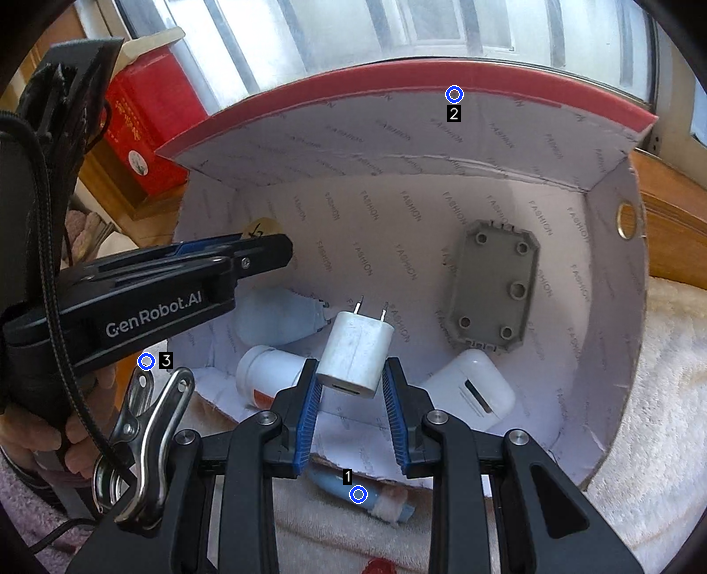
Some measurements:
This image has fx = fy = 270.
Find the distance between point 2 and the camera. ~7.8 cm
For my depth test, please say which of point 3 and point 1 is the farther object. point 3
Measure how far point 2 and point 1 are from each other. ~19.1 cm
